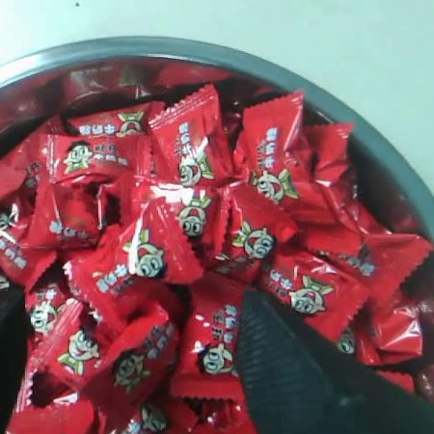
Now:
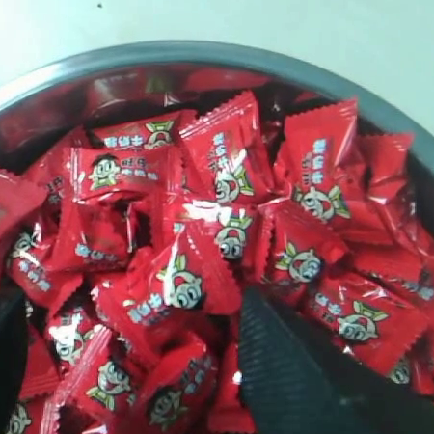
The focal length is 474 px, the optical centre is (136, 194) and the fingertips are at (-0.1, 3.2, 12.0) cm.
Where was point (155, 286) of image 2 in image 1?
[121, 257]
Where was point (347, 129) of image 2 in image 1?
[295, 118]
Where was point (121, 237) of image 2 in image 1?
[92, 216]
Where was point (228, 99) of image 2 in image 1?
[192, 92]
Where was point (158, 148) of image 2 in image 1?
[129, 136]
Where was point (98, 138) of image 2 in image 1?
[74, 126]
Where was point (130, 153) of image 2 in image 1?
[103, 140]
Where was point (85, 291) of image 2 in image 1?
[58, 266]
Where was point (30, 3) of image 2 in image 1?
[12, 0]
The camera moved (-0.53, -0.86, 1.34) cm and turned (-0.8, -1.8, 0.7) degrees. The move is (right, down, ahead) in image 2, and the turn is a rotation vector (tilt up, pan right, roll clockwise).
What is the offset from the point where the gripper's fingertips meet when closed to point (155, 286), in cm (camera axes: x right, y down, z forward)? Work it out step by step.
Same point in image 1: (121, 257)
Lens distortion: small
With the camera's turn undone = (121, 257) rotated by (0.8, 1.8, -0.7) degrees = (137, 250)
Parallax in y = 250 - 286 = -36 px
Pixels from centre = 250 - 194 = 56 px
Depth = (focal length * move down - pixels from centre * move ahead) / parallax = (474 * (-0.86) - 56 * 1.34) / (-36) = (-407.64 - 75.04) / (-36) = -482.68 / (-36) = 13.4 cm
Right of the camera = (x - centre x) * depth / focal length = (155 - 136) * 13.4 / 474 = 0.5 cm
Down from the camera = (y - centre y) * depth / focal length = (286 - 194) * 13.4 / 474 = 2.6 cm
From the fingertips = (right, down, depth) - fingertips = (0.5, 2.6, 13.4) - (-0.1, 3.2, 12.0) = (0.6, -0.6, 1.4) cm
Between the fingers? no
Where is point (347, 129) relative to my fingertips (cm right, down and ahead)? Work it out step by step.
Same point in image 1: (295, 118)
Lens distortion: small
With the camera's turn undone = (295, 118) rotated by (0.8, 1.8, -0.7) degrees = (311, 108)
Parallax in x = 311 - 347 = -36 px
Pixels from centre = 311 - 136 = 175 px
Depth = (focal length * move right - pixels from centre * move ahead) / parallax = (474 * (-0.53) - 175 * 1.34) / (-36) = (-251.22 - 234.5) / (-36) = -485.72 / (-36) = 13.5 cm
Right of the camera = (x - centre x) * depth / focal length = (347 - 136) * 13.5 / 474 = 6.0 cm
Down from the camera = (y - centre y) * depth / focal length = (129 - 194) * 13.5 / 474 = -1.9 cm
From the fingertips = (right, down, depth) - fingertips = (6.0, -1.9, 13.5) - (-0.1, 3.2, 12.0) = (6.1, -5.1, 1.5) cm
Between the fingers? no
